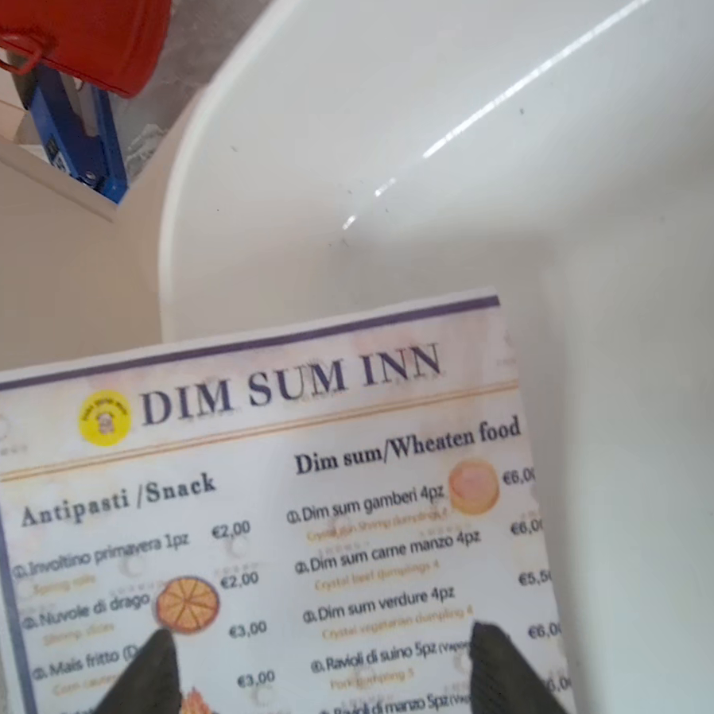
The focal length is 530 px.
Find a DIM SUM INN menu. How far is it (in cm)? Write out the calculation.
Position in the image: (273, 495)
Opposite edges: (1, 642), (545, 552)
Size in the image = sqrt((545 - 1)^2 + (642 - 552)^2) = 551 px
Actual size: about 14.5 cm
Distance from the camera = focal length * actual size / size in the image = 530 * 14.5 / 551 = 13.9 cm
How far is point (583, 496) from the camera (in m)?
0.148
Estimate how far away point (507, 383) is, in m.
0.147
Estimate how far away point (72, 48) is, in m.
0.323
